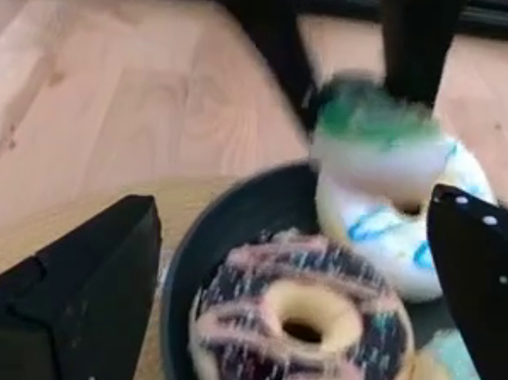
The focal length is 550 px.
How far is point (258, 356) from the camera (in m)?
0.184
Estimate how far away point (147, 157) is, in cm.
31.3
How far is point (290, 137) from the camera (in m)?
0.347
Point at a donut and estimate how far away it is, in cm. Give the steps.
Position in the image: (287, 329)
Edges: (190, 324), (409, 324)
Size in pixels = 409 - 190 = 219 px
Actual size: about 8.0 cm
Depth = focal length * actual size / size in pixels = 550 * 8.0 / 219 = 20.1 cm
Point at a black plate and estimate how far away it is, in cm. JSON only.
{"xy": [268, 205], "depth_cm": 25.8}
